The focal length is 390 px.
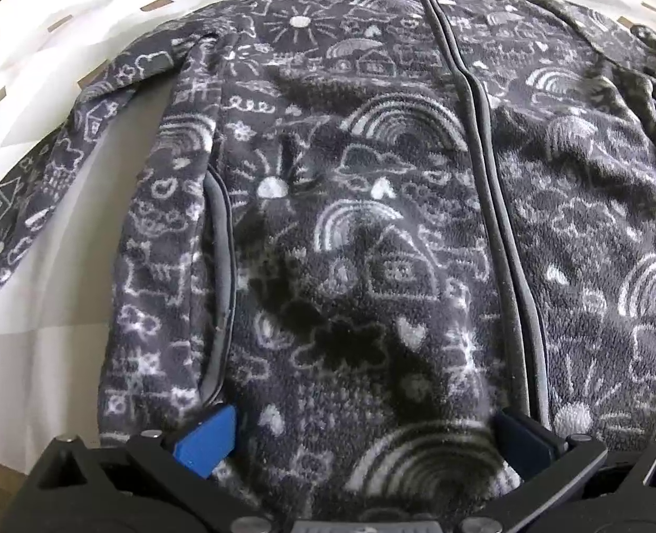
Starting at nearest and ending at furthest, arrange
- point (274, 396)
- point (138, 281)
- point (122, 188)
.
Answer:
point (274, 396) → point (138, 281) → point (122, 188)

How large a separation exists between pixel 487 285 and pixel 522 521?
119 mm

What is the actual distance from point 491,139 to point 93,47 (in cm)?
46.1

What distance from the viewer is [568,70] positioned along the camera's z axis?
9.67 inches

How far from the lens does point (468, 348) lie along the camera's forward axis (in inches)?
5.58

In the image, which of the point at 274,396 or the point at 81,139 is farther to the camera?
the point at 81,139

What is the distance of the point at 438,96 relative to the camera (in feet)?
0.689

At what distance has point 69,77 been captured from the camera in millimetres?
334

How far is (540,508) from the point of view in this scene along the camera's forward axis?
0.181 ft

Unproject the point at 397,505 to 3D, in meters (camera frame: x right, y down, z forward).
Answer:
(0.023, 0.084, 0.119)

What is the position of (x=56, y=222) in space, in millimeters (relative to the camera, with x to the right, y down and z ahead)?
(-188, -37, 226)

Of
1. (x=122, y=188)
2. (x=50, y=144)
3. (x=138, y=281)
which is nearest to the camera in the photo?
(x=138, y=281)

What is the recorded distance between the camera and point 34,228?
0.720ft

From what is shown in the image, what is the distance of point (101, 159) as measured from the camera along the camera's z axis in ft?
0.798

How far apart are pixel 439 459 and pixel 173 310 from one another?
12.3 cm

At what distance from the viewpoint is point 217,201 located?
18.8cm

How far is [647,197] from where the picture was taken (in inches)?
6.86

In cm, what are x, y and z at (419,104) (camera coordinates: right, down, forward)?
(4.9, -9.2, 20.5)

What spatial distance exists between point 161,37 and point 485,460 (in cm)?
33.0

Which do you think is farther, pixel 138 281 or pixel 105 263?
pixel 105 263

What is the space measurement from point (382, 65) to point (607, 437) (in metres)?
0.257

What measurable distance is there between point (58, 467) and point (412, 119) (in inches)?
8.56

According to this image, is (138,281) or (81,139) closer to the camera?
(138,281)
